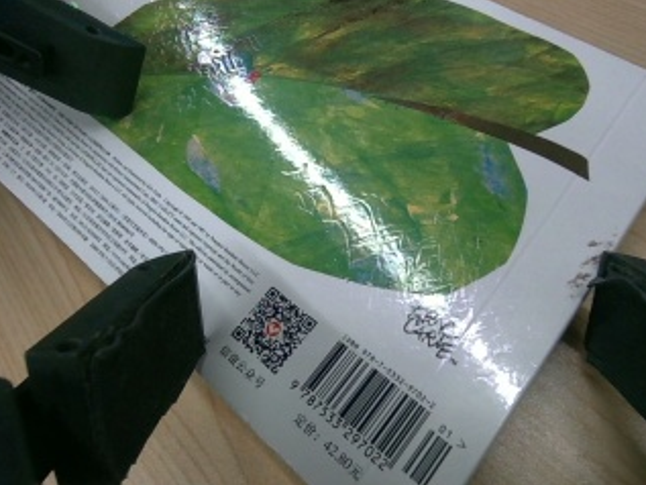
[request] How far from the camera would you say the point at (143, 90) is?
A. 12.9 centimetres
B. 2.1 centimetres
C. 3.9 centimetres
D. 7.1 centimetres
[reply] A
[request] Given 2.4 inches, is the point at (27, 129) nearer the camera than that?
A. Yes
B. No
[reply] B
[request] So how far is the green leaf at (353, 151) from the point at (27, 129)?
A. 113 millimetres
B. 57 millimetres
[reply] A
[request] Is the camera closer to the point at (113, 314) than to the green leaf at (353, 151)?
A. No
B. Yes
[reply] B
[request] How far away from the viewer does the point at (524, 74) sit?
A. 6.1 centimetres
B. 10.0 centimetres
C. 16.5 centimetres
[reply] B
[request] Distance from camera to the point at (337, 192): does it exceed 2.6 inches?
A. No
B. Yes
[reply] B
